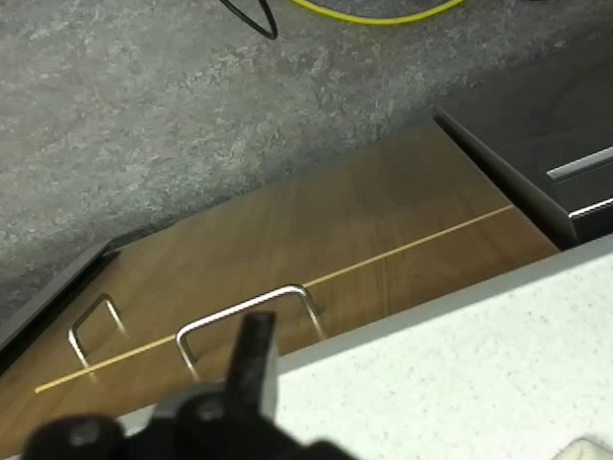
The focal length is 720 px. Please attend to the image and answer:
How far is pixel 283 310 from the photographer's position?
56.5cm

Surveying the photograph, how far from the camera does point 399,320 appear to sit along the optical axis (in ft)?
1.415

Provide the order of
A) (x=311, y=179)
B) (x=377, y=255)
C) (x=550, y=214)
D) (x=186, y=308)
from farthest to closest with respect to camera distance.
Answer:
(x=311, y=179), (x=186, y=308), (x=377, y=255), (x=550, y=214)

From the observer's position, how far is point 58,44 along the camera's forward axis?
4.156 ft

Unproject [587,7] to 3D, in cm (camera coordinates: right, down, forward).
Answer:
(46.2, -36.5, 118.2)

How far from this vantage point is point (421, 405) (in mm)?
427

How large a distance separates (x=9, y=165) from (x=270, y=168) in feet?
1.575

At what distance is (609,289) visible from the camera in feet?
1.316

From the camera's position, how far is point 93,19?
1.248 meters

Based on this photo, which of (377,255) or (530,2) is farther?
(530,2)

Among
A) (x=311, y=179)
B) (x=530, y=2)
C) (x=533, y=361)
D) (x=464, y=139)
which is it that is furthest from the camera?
(x=530, y=2)

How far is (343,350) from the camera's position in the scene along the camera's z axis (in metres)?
0.424

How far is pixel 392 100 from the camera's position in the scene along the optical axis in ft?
4.091

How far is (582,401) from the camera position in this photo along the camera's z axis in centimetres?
42.0

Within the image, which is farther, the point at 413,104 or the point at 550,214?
the point at 413,104

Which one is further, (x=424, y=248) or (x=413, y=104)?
(x=413, y=104)

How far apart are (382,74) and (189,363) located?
801 millimetres

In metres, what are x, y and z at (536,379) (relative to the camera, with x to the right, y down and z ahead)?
(0.135, 0.088, 0.418)

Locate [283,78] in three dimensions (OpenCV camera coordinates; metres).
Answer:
(-0.038, -0.261, 1.254)

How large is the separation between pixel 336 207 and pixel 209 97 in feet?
1.720

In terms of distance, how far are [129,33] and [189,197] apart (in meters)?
0.301

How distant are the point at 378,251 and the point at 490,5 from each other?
73.6 centimetres

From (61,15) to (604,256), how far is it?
3.606 feet
